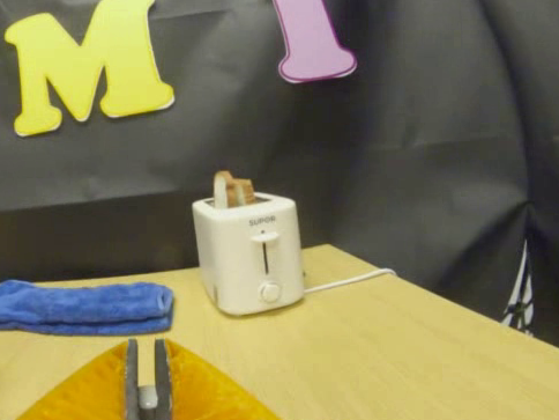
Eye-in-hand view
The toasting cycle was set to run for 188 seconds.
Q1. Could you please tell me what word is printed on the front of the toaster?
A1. The word printed on the front of the toaster is "SUPOR".

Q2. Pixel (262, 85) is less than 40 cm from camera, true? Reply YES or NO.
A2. NO

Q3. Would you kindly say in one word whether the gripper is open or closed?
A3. Open

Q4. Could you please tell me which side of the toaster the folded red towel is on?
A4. The folded towel is actually blue, not red, and it is to the left of the toaster.

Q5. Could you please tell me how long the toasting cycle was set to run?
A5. The toasting cycle was set to run for 188 seconds.

